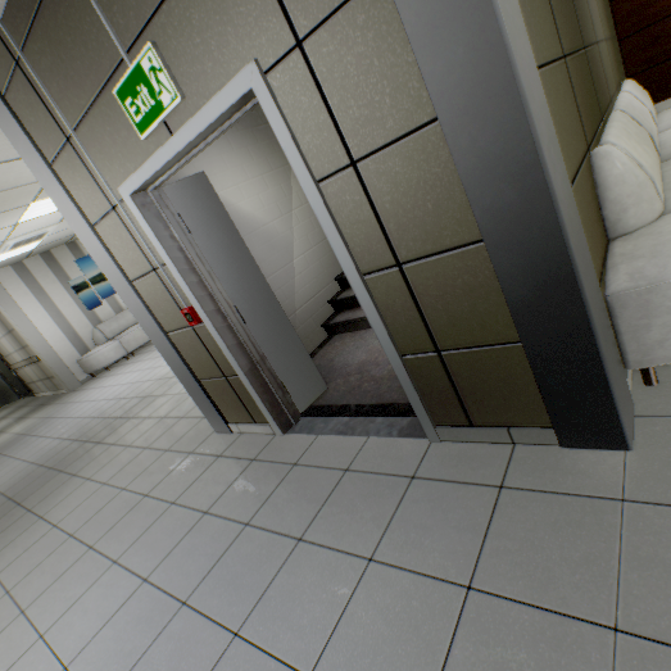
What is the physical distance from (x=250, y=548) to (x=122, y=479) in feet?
8.00

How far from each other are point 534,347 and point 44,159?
357 cm

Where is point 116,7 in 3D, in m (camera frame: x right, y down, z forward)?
(-1.07, -1.61, 2.02)

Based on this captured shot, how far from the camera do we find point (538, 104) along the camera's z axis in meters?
1.39

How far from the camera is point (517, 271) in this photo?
5.29 ft

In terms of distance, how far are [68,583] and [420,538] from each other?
8.75 feet

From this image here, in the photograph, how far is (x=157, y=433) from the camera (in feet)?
16.3

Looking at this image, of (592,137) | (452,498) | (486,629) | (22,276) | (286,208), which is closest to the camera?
(486,629)

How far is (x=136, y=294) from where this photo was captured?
136 inches

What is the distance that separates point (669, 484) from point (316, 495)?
178 cm

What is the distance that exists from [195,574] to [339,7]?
290 centimetres

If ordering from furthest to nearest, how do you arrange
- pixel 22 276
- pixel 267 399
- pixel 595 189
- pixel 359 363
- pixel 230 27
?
pixel 22 276 → pixel 359 363 → pixel 267 399 → pixel 595 189 → pixel 230 27

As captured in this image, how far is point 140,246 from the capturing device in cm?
309

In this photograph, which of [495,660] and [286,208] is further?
[286,208]

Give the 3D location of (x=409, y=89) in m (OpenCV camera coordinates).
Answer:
(0.28, -0.92, 1.49)

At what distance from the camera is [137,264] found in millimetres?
3249

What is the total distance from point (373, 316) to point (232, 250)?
160cm

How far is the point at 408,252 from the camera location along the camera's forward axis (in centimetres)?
187

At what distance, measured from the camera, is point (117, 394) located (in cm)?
791

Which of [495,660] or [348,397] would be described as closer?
[495,660]

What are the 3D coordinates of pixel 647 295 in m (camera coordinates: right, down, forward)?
(1.41, -0.18, 1.78)

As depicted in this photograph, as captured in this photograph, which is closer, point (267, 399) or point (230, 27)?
point (230, 27)

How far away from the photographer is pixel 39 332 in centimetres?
1045
